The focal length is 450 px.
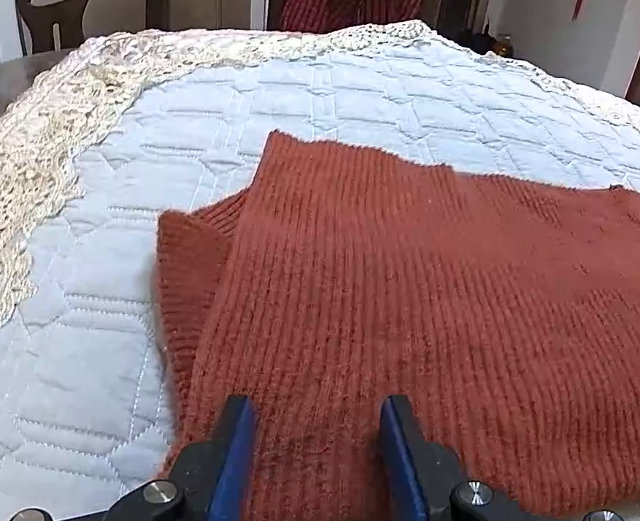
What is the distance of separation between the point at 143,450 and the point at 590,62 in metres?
2.62

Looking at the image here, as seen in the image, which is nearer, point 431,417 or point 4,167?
point 431,417

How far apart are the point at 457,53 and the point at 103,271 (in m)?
0.44

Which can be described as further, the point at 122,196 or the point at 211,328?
the point at 122,196

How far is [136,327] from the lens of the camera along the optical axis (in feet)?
0.53

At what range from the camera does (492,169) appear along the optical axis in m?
0.28

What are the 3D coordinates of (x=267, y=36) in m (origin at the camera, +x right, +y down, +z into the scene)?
(-0.060, -0.262, 0.476)

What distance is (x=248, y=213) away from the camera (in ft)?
0.63

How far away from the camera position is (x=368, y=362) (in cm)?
13.9

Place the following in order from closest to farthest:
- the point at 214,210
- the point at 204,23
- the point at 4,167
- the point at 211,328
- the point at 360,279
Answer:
1. the point at 211,328
2. the point at 360,279
3. the point at 214,210
4. the point at 4,167
5. the point at 204,23

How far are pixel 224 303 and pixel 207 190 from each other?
0.10 meters

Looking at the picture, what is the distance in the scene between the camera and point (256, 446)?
0.12 m

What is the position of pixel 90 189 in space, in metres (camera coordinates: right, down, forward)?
(-0.128, -0.041, 0.227)

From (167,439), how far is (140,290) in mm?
69

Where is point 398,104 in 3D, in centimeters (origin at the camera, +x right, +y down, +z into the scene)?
(6.1, -12.3, 33.8)

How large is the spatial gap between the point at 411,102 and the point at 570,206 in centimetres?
15.8

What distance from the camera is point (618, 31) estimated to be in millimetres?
1672

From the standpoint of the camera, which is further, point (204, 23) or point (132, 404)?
point (204, 23)

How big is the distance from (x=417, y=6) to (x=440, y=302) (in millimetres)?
932

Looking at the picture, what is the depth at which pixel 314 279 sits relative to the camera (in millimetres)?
165

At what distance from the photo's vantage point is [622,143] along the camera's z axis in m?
0.36

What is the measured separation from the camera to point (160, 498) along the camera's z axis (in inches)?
2.78

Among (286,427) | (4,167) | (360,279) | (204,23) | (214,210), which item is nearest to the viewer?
(286,427)
